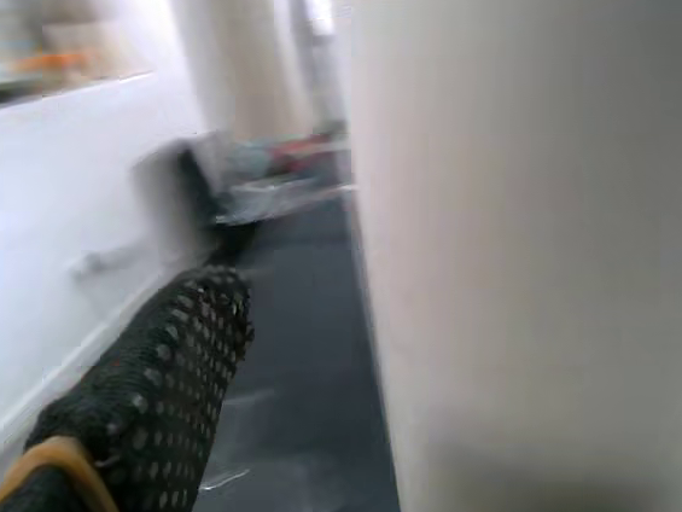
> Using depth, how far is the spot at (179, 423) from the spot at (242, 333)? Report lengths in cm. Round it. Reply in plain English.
Roughly 2 cm in a straight line.
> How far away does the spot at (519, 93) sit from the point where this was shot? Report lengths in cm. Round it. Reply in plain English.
Depth: 4 cm.
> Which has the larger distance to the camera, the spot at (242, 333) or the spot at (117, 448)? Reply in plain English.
The farther one is the spot at (242, 333).
